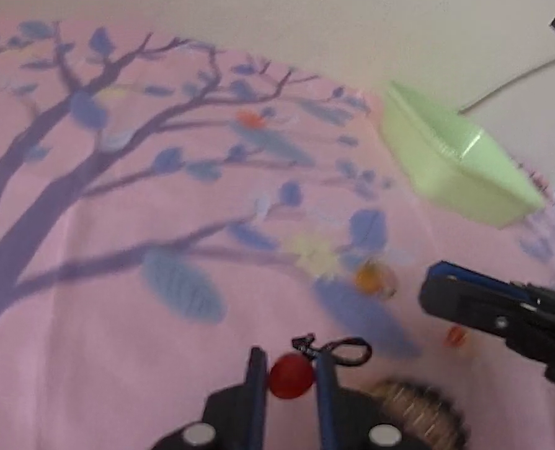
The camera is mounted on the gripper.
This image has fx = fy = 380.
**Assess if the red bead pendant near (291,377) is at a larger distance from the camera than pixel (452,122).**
no

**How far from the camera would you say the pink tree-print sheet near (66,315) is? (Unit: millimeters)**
About 132 millimeters from the camera.

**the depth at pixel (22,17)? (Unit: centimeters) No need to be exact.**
It's about 28 centimeters away.

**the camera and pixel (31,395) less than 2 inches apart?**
no

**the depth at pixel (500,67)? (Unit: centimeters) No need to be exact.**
The camera is 43 centimeters from pixel (500,67).

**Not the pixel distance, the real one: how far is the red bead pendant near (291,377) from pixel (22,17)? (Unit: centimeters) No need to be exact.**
approx 41 centimeters

